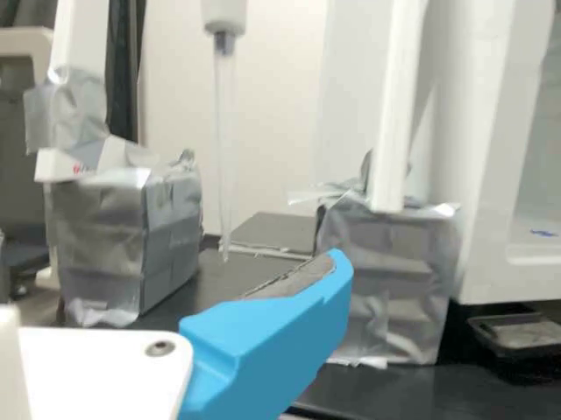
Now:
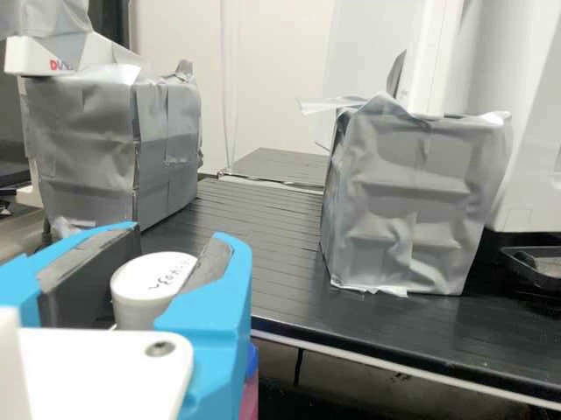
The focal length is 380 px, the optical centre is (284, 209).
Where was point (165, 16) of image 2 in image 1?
[170, 93]
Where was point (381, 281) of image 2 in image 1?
[363, 353]
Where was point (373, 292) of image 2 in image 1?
[355, 365]
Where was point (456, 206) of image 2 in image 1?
[421, 284]
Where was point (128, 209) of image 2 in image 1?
[136, 291]
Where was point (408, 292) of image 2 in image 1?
[388, 363]
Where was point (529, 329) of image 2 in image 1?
[494, 396]
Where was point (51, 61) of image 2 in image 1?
[74, 167]
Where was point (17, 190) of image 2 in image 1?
[37, 273]
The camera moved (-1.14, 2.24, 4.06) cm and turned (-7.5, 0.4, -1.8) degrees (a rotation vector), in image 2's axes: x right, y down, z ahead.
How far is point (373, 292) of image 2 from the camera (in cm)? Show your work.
Same point in image 1: (355, 365)
Lens distortion: small
With the camera's turn undone = (355, 365) rotated by (7.5, -0.4, 1.8) degrees = (345, 311)
Parallax in x = 345 - 373 = -28 px
Pixels from centre = 345 - 284 = 61 px
Depth = (focal length * move right - pixels from centre * move ahead) / parallax = (380 * (-1.14) - 61 * 4.06) / (-28) = (-433.2 - 247.66) / (-28) = -680.86 / (-28) = 24.3 cm
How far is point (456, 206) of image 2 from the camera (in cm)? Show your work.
Same point in image 1: (421, 284)
Lens distortion: small
With the camera's turn undone = (421, 284) rotated by (7.5, -0.4, 1.8) degrees = (414, 237)
Parallax in x = 414 - 456 = -42 px
Pixels from centre = 414 - 284 = 130 px
Depth = (focal length * move right - pixels from centre * move ahead) / parallax = (380 * (-1.14) - 130 * 4.06) / (-42) = (-433.2 - 527.8) / (-42) = -961 / (-42) = 22.9 cm
